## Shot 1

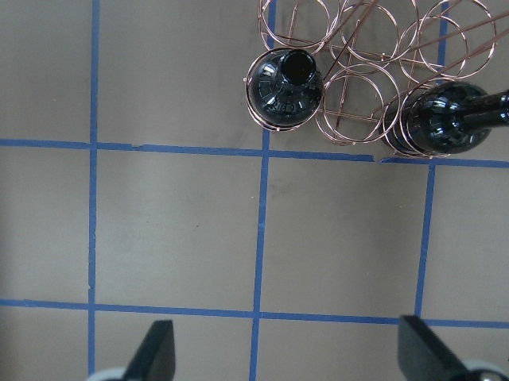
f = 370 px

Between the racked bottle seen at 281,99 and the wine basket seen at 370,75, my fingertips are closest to the racked bottle.
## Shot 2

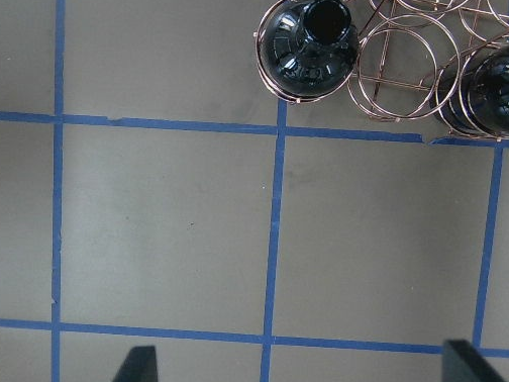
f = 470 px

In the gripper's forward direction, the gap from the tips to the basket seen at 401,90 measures 353 mm.
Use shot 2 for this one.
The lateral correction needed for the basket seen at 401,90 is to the right.
